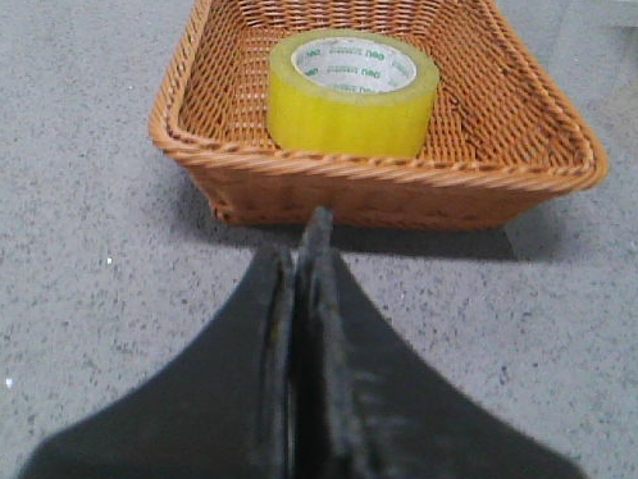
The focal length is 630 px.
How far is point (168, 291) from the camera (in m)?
0.313
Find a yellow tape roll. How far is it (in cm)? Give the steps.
Pixel: (326, 108)
Edge pixels: (270, 85), (433, 98)
Apparent size = sqrt((433 - 270)^2 + (98 - 85)^2) = 164 px
True size ≈ 10.1 cm
Depth = focal length * true size / apparent size = 630 * 10.1 / 164 = 38.8 cm
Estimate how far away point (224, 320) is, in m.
0.090
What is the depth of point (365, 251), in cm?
34.9
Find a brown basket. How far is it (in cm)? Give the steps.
Pixel: (509, 146)
Edge pixels: (160, 88), (566, 99)
Apparent size = sqrt((566 - 160)^2 + (99 - 88)^2) = 406 px
True size ≈ 24.2 cm
Depth = focal length * true size / apparent size = 630 * 24.2 / 406 = 37.6 cm
